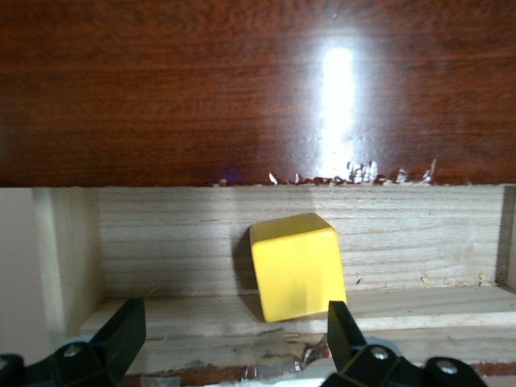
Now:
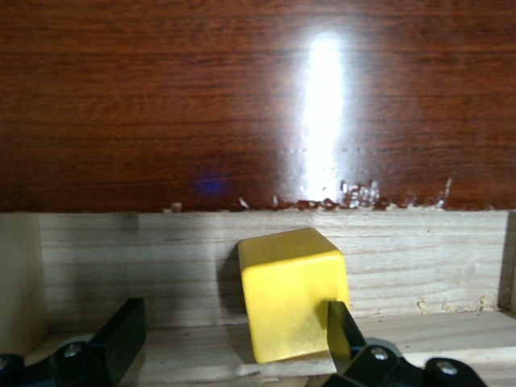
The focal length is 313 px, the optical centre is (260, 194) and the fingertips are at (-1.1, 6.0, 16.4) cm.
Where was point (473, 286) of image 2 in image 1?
[472, 263]
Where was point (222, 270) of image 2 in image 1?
[248, 247]
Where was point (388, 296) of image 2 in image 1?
[394, 271]
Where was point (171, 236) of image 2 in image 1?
[206, 217]
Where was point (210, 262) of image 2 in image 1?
[238, 239]
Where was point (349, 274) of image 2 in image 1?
[359, 251]
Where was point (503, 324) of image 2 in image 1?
[499, 296]
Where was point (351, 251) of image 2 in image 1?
[360, 231]
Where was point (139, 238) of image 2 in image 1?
[179, 219]
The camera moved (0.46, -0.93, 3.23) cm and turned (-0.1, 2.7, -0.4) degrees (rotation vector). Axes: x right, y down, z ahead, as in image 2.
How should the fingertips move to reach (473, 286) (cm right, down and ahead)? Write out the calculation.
Match in image 1: (472, 263)
Lens distortion: small
Corrected for the turn = (472, 263) rotated by (0.1, -2.7, 0.4) degrees = (451, 262)
Shift in y = 262 - 286 = -24 px
Pixels from centre = 262 - 194 = 68 px
Depth = (focal length * move down - pixels from centre * move ahead) / shift = (313 * (-0.93) - 68 * 3.23) / (-24) = (-291.09 - 219.64) / (-24) = -510.73 / (-24) = 21.3 cm
Right of the camera ~ 14.7 cm
Down from the camera ~ 6.3 cm
From the fingertips = (right, down, depth) - fingertips = (14.7, 6.3, 21.3) - (-1.1, 6.0, 16.4) = (15.8, 0.3, 4.9) cm
Between the fingers? no
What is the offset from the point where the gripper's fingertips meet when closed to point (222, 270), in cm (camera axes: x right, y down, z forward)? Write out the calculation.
Match in image 1: (248, 247)
Lens distortion: small
Corrected for the turn = (248, 247) rotated by (0.1, -2.7, 0.4) degrees = (233, 246)
Shift in y = 246 - 270 = -24 px
Pixels from centre = 246 - 194 = 52 px
Depth = (focal length * move down - pixels from centre * move ahead) / shift = (313 * (-0.93) - 52 * 3.23) / (-24) = (-291.09 - 167.96) / (-24) = -459.05 / (-24) = 19.1 cm
Right of the camera = (x - centre x) * depth / focal length = (222 - 260) * 19.1 / 313 = -2.3 cm
Down from the camera = (y - centre y) * depth / focal length = (270 - 194) * 19.1 / 313 = 4.6 cm
From the fingertips = (right, down, depth) - fingertips = (-2.3, 4.6, 19.1) - (-1.1, 6.0, 16.4) = (-1.2, -1.4, 2.7) cm
Between the fingers? no
